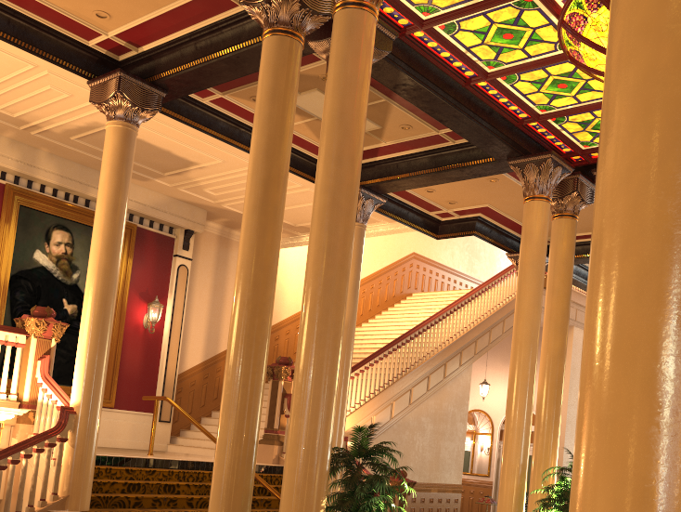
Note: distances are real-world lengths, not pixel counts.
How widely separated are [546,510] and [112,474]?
556 centimetres

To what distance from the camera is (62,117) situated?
489 inches

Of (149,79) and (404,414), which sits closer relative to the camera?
(149,79)

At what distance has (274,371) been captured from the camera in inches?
514

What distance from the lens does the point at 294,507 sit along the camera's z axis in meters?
5.84

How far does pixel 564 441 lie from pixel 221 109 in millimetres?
14028

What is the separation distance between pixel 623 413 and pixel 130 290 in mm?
14994

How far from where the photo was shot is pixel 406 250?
22395 mm

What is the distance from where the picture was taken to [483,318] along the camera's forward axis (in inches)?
708

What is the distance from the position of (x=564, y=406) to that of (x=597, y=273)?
21143 millimetres

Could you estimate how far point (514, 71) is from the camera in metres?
9.22

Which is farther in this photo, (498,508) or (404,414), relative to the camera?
(404,414)

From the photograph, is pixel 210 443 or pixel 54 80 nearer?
pixel 54 80

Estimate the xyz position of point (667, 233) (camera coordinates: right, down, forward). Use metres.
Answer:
(0.41, -0.03, 1.01)

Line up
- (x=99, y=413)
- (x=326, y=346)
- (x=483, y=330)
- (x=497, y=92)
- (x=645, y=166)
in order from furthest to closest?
(x=483, y=330) → (x=497, y=92) → (x=99, y=413) → (x=326, y=346) → (x=645, y=166)

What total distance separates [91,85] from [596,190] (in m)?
9.58

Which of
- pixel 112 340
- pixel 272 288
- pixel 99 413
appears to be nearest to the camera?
pixel 272 288

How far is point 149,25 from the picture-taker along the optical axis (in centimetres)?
925

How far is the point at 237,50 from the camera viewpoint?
29.4 feet

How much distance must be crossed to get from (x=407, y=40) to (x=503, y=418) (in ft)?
50.6

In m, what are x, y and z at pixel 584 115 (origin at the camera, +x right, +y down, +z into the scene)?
(2.96, -1.69, 10.19)

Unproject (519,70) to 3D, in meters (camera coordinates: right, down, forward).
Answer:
(1.92, -1.99, 9.18)

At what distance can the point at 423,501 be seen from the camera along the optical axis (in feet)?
52.1
